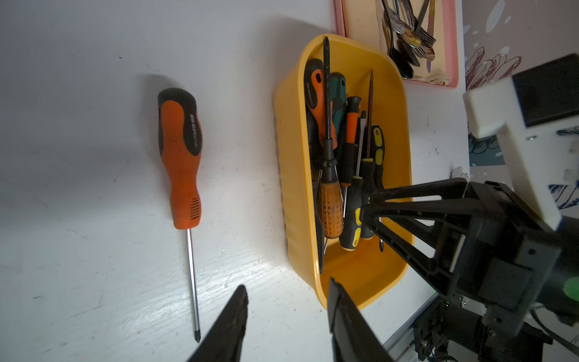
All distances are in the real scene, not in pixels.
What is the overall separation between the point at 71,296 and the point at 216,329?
0.14m

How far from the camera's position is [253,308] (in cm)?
20.8

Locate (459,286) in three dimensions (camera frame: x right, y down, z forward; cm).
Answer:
(10.7, 6.4, 12.7)

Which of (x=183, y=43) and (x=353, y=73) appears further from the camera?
(x=353, y=73)

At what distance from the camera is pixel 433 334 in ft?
1.27

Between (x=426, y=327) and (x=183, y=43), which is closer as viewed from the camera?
(x=183, y=43)

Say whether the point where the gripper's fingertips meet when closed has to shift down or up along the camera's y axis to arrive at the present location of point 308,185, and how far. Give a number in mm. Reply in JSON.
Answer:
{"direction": "up", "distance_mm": 44}

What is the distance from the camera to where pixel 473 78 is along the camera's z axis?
57.5 cm

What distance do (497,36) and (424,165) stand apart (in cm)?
44.5

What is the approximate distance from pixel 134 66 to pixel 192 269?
160mm

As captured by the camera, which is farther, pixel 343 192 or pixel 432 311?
pixel 432 311

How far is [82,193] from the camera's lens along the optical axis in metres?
0.14

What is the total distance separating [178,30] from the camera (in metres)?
0.17

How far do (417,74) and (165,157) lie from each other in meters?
0.43

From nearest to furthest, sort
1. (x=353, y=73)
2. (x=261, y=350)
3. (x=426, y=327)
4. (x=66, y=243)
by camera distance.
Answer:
1. (x=66, y=243)
2. (x=261, y=350)
3. (x=353, y=73)
4. (x=426, y=327)

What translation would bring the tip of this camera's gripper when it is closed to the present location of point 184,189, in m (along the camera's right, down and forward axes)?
(-0.080, -0.042, 0.061)

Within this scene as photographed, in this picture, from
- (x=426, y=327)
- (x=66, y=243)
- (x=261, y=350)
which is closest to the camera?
(x=66, y=243)

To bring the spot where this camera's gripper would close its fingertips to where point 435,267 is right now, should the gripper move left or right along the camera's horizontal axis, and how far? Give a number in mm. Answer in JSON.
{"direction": "right", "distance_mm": 100}

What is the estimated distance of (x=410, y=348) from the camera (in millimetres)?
372

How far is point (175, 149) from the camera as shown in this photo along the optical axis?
14.7 centimetres

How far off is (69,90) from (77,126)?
0.075 ft

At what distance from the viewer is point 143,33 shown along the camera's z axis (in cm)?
15.8

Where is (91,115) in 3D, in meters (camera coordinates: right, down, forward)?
(-0.138, -0.040, 0.142)

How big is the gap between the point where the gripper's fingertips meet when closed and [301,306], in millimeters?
173

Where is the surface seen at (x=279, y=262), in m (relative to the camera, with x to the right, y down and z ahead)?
(-0.010, 0.088, 0.224)

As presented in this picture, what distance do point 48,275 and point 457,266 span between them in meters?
0.26

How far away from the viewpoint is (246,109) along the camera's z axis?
0.20 meters
